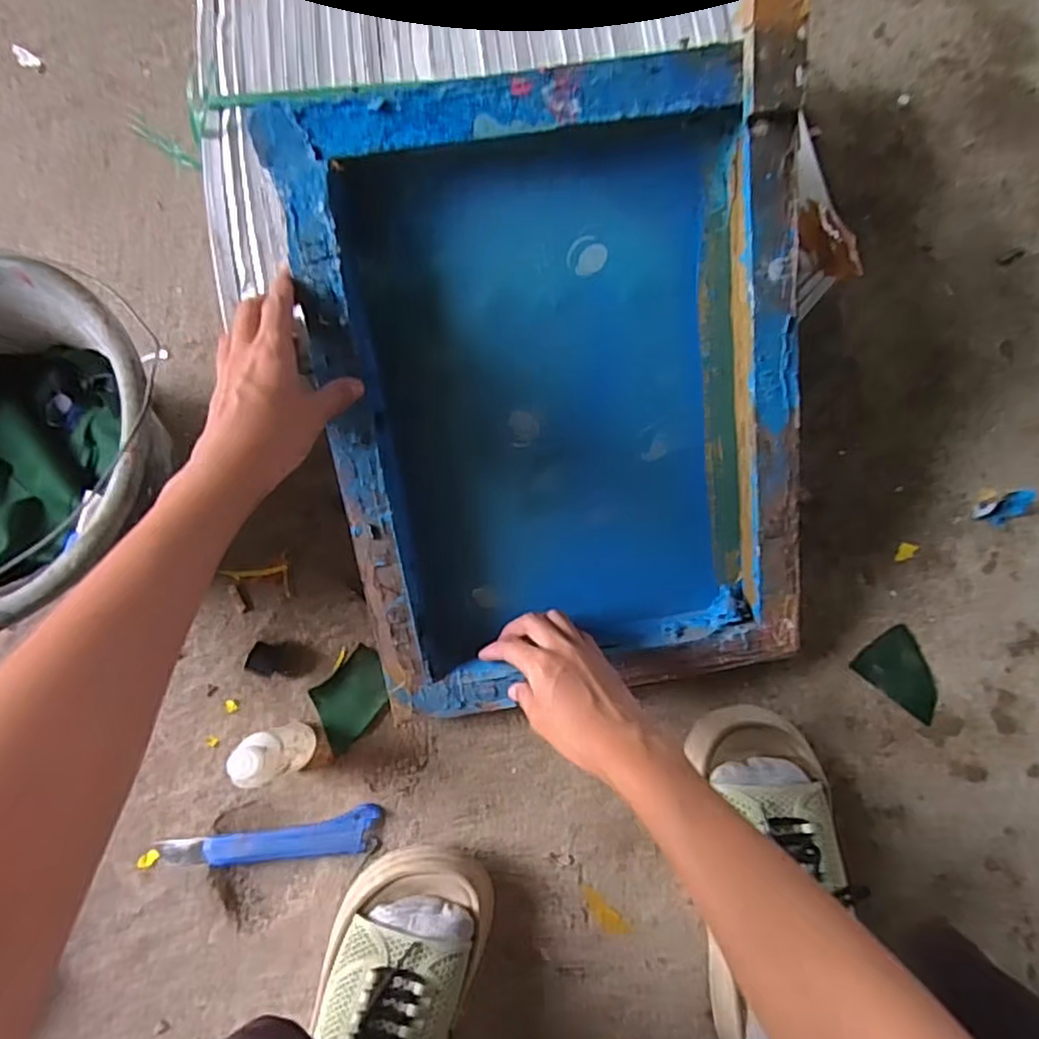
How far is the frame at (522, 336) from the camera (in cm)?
45.0
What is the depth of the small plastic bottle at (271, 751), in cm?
48.0
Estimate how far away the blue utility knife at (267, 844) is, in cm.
50.4
